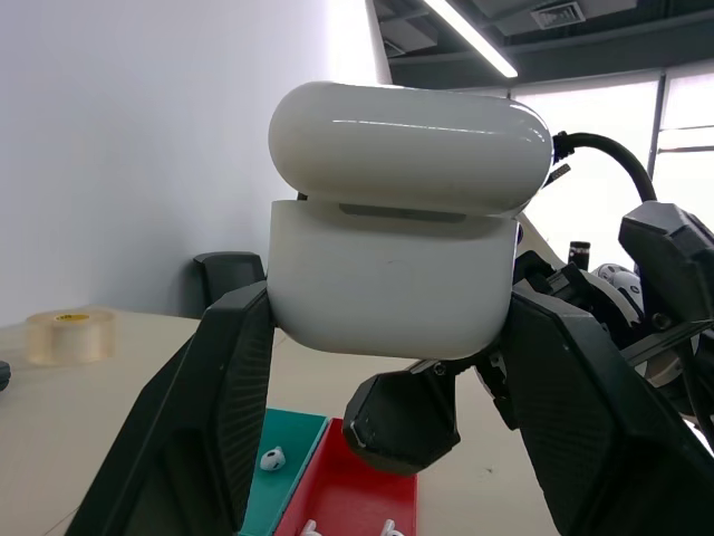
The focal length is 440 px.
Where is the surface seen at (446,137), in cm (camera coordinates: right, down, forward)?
(1.5, -2.2, 7.3)

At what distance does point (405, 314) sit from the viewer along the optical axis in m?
0.085

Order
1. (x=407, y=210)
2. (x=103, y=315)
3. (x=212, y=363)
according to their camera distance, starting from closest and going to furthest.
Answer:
(x=212, y=363) < (x=407, y=210) < (x=103, y=315)

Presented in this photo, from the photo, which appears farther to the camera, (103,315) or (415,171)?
(103,315)

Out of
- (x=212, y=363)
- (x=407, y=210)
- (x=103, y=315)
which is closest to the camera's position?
(x=212, y=363)

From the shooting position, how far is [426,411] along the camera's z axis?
0.154m

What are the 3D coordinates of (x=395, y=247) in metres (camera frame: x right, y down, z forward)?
(0.008, -0.005, 0.085)

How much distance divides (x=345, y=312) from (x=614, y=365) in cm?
4.6

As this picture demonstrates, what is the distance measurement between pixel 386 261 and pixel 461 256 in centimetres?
1.5

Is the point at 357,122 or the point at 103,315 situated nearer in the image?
the point at 357,122

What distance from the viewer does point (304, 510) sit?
31.2 centimetres

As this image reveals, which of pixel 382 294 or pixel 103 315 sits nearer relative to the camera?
pixel 382 294

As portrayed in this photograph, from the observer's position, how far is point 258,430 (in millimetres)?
81

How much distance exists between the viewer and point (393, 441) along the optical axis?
0.460 ft

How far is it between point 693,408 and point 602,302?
0.072 meters

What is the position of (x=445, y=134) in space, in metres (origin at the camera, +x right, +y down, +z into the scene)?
(0.015, -0.023, 0.073)

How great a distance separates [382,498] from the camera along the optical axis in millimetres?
336

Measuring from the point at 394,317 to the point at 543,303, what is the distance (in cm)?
2.8

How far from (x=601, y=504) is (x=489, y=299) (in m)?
0.037

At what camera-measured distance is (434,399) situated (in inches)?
6.15

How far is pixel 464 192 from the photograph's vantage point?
3.04 inches

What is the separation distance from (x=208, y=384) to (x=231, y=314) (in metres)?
0.017

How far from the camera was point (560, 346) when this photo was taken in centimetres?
7.0
